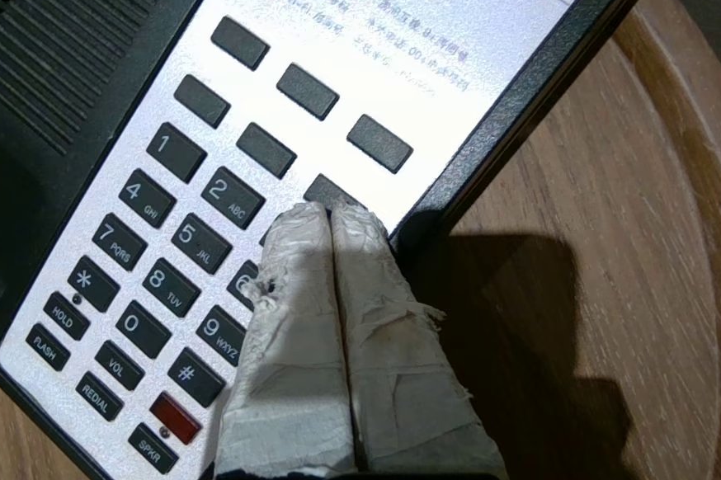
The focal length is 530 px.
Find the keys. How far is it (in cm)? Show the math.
Pixel: (181, 242)
Opposite edges: (180, 226), (222, 261)
Apparent span = √((222 - 180)² + (261 - 226)²) = 55 px
True span ≈ 1.5 cm
Depth = focal length × true span / apparent span = 530 × 1.5 / 55 = 14.5 cm
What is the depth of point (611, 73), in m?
0.152
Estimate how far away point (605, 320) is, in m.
0.150
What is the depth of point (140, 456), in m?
0.155
